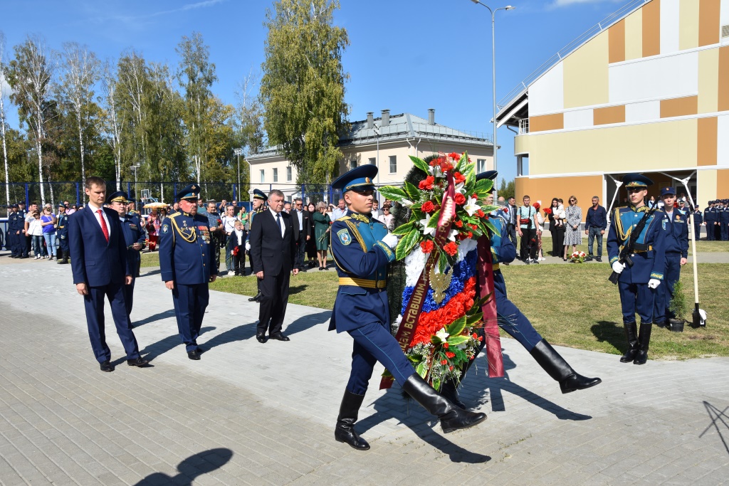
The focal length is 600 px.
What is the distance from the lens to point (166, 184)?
90.3 ft

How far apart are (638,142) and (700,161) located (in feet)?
11.7

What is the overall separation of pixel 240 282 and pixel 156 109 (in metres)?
42.9

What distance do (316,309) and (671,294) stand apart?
5.74 meters

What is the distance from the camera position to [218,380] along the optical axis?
648cm

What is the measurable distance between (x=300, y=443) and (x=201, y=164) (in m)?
54.5

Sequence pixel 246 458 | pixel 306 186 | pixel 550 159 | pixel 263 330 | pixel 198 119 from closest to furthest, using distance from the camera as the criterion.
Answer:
pixel 246 458 < pixel 263 330 < pixel 306 186 < pixel 550 159 < pixel 198 119

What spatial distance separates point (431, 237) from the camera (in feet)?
14.5

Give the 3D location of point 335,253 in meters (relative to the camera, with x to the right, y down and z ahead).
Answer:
(-0.21, 0.08, 4.34)

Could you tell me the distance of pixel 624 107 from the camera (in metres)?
36.0

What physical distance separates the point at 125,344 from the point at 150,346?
46.2 inches

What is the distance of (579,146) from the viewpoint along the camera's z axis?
1497 inches

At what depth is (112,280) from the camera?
686 cm

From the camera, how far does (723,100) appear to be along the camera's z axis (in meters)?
33.6

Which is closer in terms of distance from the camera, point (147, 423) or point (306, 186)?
point (147, 423)

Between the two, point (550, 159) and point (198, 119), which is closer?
point (550, 159)

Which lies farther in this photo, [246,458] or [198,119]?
[198,119]

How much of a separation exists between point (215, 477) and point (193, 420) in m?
1.23

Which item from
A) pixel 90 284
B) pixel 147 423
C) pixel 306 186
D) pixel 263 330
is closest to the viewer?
pixel 147 423

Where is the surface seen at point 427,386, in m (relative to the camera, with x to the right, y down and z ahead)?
(0.43, 0.99, 4.12)

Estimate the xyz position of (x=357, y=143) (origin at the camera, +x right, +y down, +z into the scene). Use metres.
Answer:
(-0.68, -9.01, 54.09)

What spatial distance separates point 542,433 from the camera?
4.73 m

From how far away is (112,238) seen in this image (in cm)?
692
